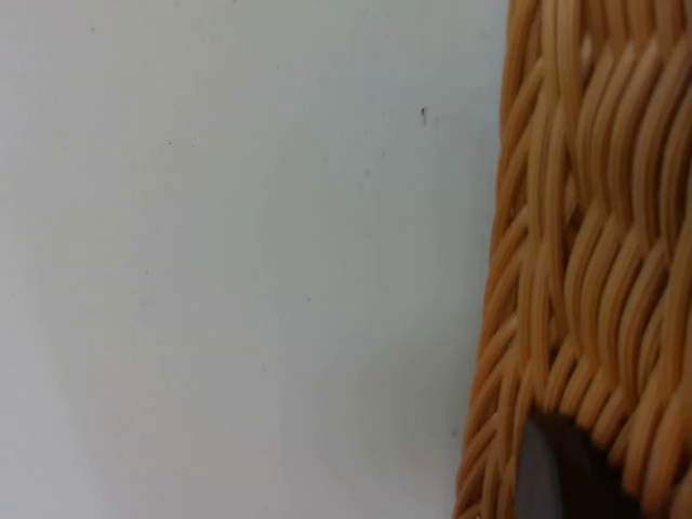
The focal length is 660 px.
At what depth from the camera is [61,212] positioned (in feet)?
0.603

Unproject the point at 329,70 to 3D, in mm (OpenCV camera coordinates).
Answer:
(-7, -64, 211)

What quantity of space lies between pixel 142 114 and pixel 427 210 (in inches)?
4.02

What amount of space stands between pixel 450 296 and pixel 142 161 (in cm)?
12.4

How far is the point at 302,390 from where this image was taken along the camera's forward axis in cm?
23.3

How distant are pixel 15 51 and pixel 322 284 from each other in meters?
0.113

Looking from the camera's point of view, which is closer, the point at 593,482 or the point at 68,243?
the point at 593,482

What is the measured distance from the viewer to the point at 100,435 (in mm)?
200

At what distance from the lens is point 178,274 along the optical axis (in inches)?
8.00

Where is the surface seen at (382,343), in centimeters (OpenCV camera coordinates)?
(1.2, 2.6, 24.5)

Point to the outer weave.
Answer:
(583, 216)

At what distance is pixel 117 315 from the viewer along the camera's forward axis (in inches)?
7.71

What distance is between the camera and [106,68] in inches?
7.22

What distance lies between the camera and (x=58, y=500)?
19.7 cm

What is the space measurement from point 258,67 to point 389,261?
3.16 inches

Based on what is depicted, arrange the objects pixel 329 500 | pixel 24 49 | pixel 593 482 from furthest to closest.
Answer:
pixel 329 500
pixel 24 49
pixel 593 482

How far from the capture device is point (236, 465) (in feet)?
0.738

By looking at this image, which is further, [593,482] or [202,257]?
[202,257]
